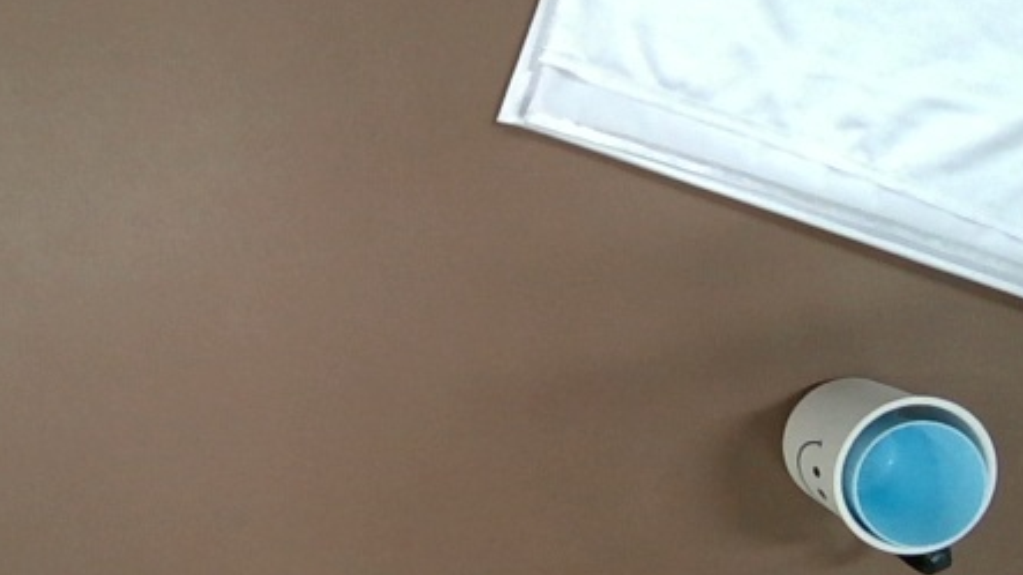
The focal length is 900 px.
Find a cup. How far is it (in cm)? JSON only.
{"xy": [901, 463], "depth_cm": 53.3}
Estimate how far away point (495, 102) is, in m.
0.579
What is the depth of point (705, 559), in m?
0.616
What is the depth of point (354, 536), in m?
0.618
